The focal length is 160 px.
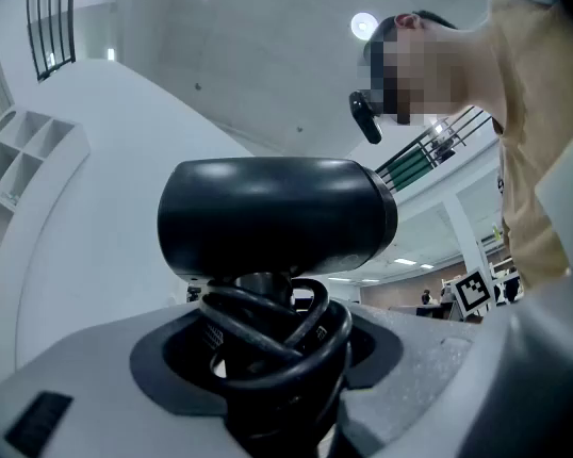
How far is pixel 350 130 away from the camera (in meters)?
3.855

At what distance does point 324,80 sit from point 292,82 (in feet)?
2.416

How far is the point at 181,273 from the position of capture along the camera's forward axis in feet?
0.292

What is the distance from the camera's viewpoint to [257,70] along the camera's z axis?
104.60 inches

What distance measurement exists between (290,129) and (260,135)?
93.8 centimetres

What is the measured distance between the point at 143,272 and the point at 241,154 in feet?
3.761

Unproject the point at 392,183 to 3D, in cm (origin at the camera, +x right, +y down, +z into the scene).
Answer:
(207.6, -84.2, 280.9)

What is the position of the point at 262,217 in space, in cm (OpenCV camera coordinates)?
(-1.2, -0.6, 8.1)

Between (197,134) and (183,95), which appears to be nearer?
(197,134)

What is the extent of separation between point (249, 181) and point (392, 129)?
462.5 centimetres

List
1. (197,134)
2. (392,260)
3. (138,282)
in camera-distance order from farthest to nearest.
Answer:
(392,260), (197,134), (138,282)

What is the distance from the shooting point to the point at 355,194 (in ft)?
0.301

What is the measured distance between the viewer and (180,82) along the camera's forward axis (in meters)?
2.651

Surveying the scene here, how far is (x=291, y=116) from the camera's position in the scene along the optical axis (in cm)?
374.6

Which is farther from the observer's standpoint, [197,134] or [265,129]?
[265,129]

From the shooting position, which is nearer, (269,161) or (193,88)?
(269,161)

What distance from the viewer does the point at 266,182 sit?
0.274ft

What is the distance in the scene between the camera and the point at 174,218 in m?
0.072

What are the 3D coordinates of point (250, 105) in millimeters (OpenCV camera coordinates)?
(-886, -3250, 3500)

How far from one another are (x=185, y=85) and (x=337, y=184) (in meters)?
5.209

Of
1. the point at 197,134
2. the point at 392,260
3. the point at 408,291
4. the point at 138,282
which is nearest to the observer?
the point at 138,282

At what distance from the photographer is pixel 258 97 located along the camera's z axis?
3289 millimetres

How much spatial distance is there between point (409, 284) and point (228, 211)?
7269mm
